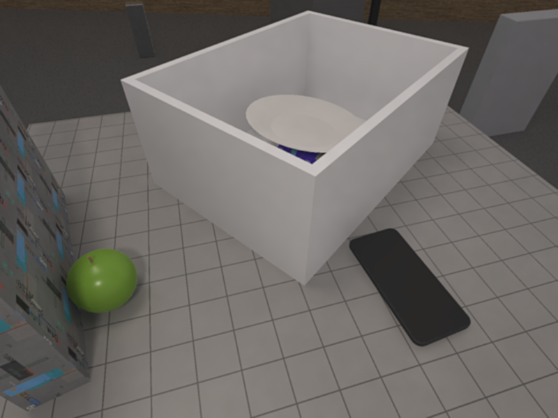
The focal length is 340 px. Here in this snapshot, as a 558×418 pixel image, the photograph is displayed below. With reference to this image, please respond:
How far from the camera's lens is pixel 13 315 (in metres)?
0.241

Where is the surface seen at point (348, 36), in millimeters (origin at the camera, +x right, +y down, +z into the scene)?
(125, -310, 616)

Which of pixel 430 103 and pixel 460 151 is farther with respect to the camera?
pixel 460 151

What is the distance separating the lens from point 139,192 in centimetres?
53.4

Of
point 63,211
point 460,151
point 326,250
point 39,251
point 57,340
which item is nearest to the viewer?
point 57,340

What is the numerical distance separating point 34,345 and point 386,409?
1.008ft

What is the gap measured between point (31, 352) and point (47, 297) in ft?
0.165

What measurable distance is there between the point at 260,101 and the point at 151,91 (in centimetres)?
20.9

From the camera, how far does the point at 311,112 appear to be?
0.599 meters

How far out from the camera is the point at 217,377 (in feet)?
1.113

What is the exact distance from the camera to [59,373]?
30.4 cm

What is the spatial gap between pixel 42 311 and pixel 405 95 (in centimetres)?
42.6

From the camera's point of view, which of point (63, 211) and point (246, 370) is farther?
point (63, 211)

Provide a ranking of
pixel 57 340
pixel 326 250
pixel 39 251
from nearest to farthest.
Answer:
pixel 57 340, pixel 39 251, pixel 326 250

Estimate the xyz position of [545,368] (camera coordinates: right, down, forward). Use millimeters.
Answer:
(270, 161, 347)

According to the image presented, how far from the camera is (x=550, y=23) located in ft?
5.216

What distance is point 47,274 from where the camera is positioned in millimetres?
326

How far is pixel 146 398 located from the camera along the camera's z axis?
1.066ft

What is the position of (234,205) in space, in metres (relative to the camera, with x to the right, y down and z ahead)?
(-0.054, -0.004, 0.418)

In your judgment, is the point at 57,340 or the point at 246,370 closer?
the point at 57,340

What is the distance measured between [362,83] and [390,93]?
0.194 feet

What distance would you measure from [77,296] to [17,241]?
9.0 cm

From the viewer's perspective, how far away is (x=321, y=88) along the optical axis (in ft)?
2.347
